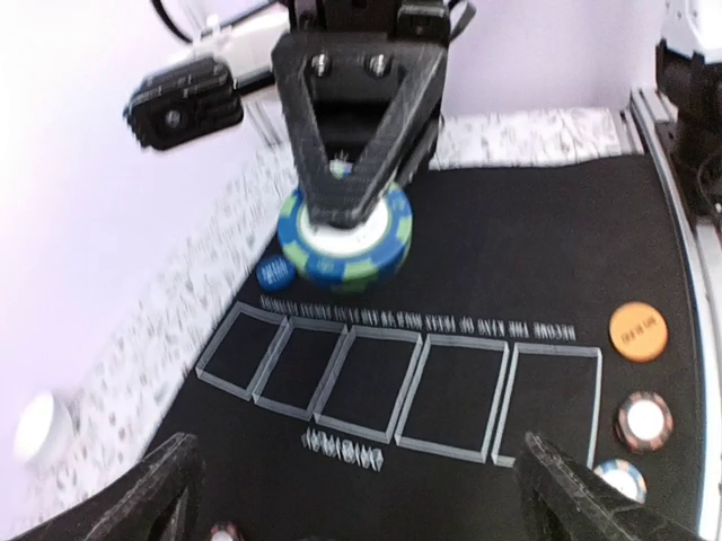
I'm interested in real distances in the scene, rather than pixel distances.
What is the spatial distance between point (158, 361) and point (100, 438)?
0.141 m

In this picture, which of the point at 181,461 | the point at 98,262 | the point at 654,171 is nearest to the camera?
the point at 181,461

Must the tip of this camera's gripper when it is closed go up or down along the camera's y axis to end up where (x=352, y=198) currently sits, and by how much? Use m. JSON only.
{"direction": "up", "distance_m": 0.071}

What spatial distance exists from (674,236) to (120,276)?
2.471 ft

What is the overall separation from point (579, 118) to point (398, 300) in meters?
0.379

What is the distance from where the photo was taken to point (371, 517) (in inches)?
9.39

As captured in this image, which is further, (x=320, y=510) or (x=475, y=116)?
(x=475, y=116)

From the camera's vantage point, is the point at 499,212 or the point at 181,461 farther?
the point at 499,212

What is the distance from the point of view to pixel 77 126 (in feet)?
1.555

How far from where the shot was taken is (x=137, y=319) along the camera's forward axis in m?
0.548

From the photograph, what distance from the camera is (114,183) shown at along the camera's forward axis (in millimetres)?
543

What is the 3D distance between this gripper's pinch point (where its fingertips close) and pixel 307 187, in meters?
0.078

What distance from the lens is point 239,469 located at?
303mm

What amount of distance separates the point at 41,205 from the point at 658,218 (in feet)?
2.580

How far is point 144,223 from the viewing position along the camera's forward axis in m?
0.597

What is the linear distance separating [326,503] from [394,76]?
286 mm

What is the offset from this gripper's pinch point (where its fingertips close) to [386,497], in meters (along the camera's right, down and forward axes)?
(0.020, 0.118, 0.153)

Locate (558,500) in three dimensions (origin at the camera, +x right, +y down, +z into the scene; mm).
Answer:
(46, 54, 69)

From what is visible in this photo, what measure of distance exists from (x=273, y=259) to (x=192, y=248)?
236 mm

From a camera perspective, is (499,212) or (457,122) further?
(457,122)

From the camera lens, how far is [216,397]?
359 millimetres

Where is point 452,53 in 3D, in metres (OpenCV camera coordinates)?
(0.151, -0.338, 0.537)

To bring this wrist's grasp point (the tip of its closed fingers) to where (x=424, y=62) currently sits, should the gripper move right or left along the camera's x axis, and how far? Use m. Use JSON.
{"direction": "right", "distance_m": 0.023}

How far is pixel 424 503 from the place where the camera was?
0.233m

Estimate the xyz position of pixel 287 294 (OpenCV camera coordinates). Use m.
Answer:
(-0.082, 0.033, 0.439)

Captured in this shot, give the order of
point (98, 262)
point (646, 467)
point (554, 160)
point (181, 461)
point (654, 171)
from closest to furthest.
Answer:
1. point (181, 461)
2. point (646, 467)
3. point (654, 171)
4. point (554, 160)
5. point (98, 262)

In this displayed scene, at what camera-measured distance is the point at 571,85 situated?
19.81 inches
